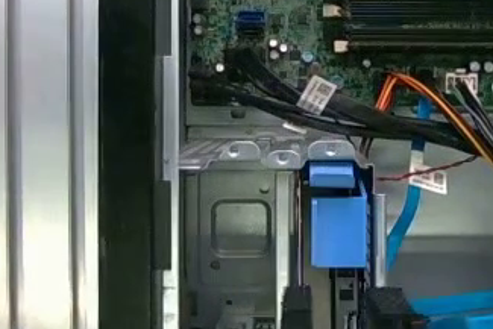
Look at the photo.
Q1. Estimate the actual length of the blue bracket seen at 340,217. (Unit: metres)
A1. 0.040 m

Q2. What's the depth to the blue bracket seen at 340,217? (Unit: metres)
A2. 0.226 m

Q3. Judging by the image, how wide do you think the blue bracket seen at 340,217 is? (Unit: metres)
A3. 0.021 m

